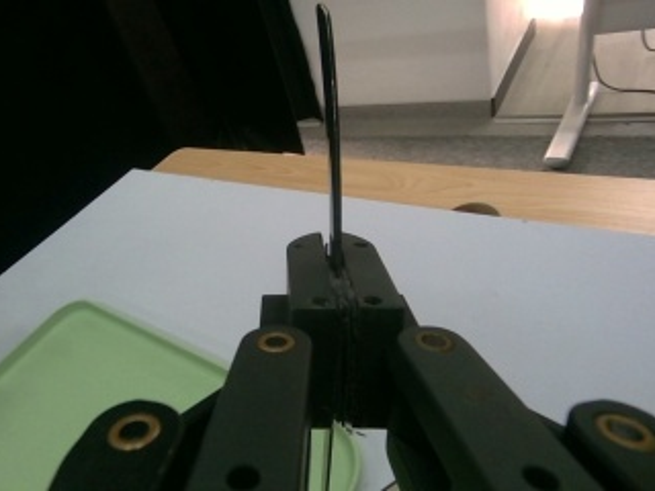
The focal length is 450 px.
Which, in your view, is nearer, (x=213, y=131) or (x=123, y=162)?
(x=123, y=162)

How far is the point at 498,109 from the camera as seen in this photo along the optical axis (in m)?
1.745

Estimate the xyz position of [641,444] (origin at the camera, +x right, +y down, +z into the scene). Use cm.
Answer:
(3.7, 2.3, 5.5)

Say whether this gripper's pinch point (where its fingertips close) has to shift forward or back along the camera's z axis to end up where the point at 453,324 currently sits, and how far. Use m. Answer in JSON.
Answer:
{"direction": "forward", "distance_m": 0.226}

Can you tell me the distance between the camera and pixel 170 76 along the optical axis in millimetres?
1551

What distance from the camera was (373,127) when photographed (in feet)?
6.420

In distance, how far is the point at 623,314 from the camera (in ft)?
1.025

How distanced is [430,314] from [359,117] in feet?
5.761

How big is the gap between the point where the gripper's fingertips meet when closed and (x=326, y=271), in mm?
18

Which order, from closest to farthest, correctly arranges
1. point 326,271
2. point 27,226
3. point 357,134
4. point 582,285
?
point 326,271 → point 582,285 → point 27,226 → point 357,134

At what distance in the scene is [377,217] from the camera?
1.495 ft

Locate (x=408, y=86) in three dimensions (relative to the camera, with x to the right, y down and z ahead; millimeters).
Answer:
(321, -637, 1815)

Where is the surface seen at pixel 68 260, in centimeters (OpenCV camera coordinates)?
(-33.8, 2.0, 55.3)

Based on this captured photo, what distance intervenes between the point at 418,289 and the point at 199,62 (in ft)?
4.702

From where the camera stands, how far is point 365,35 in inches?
68.99

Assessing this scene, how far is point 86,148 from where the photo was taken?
134.7 cm

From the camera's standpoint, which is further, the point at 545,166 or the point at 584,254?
the point at 545,166

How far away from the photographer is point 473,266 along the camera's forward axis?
0.375 meters

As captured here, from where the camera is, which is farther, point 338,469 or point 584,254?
point 584,254

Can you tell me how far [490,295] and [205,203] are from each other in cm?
36.6

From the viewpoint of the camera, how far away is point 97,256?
54.2 centimetres

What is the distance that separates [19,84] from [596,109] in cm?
181.8

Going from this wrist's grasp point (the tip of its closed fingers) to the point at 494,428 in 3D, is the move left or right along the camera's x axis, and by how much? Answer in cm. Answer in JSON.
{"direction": "right", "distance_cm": 2.1}

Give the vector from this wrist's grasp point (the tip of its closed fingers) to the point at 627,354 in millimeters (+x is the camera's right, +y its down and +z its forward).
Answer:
(186, 62, 178)

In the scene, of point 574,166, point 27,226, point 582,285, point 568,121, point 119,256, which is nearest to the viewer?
point 582,285

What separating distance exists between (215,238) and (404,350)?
0.457 metres

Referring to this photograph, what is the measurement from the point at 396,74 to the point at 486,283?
1.617m
